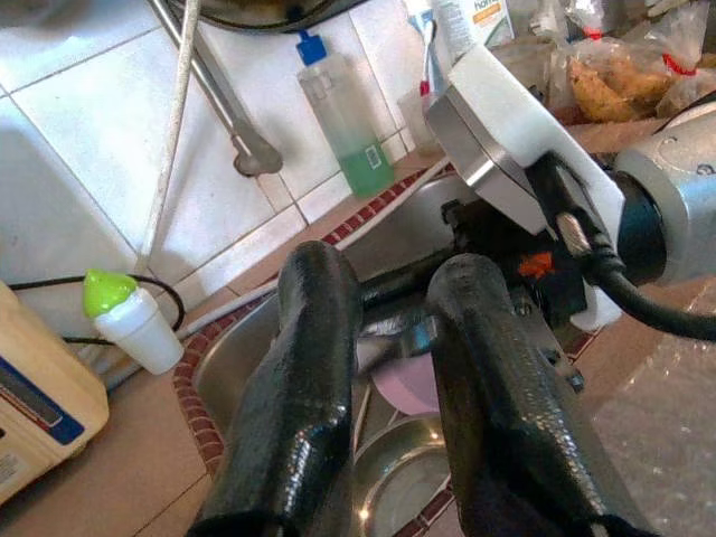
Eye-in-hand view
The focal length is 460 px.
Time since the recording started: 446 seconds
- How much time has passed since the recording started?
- 446 seconds have passed since the recording started.
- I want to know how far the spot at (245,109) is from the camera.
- 0.542m
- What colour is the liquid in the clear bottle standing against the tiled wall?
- The liquid in the bottle is green.
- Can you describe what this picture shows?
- Two black gripper fingers reach over a metal sink containing dishes, with bottles, a tiled wall and another piece of robotic equipment around it.
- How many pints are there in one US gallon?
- Eight pints
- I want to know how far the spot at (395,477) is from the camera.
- 0.376m
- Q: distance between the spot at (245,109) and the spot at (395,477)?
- 0.437m
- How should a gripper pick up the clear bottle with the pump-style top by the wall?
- Grip it gently around the body and keep it upright, so it isn't squeezed and the liquid doesn't spill.
